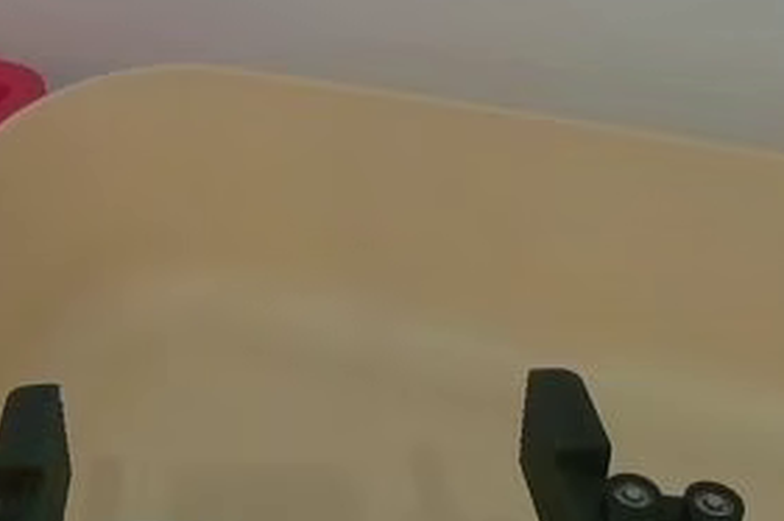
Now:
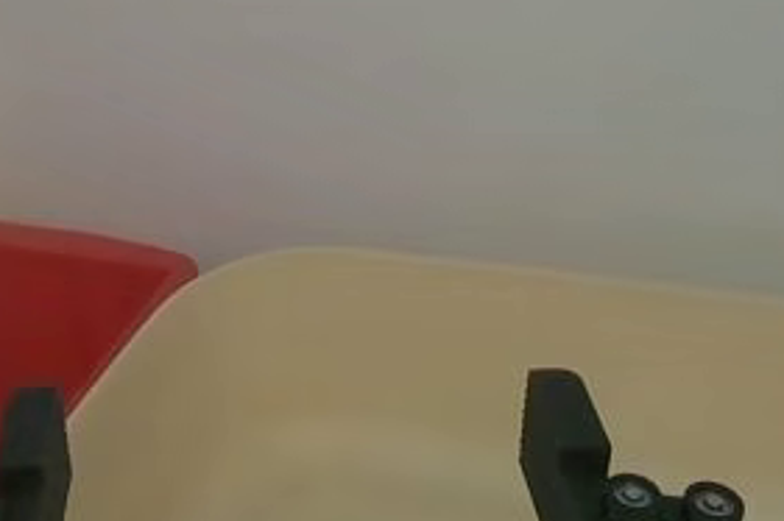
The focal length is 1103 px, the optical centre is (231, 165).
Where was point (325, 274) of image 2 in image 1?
[198, 93]
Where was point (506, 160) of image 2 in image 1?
out of view
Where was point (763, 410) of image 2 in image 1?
[712, 268]
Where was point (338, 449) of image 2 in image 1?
[212, 299]
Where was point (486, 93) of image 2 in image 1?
out of view
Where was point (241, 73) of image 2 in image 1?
out of view
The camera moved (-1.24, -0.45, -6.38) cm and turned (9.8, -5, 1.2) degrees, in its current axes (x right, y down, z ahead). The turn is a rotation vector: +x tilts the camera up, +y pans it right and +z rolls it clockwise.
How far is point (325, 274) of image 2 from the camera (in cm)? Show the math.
In image 1: (198, 93)
Lens distortion: small
Corrected for the turn = (198, 93) rotated by (-9.8, 5, -1.2) degrees = (295, 282)
Shift in x = 295 - 325 = -30 px
Pixels from centre = 295 - 231 = 64 px
Depth = (focal length * move right - pixels from centre * move ahead) / shift = (1103 * (-1.24) - 64 * (-6.38)) / (-30) = (-1367.72 - (-408.32)) / (-30) = -959.4 / (-30) = 32.0 cm
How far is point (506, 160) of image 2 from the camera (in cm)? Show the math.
In image 1: out of view, so can't triangulate
Estimated depth: about 37.5 cm
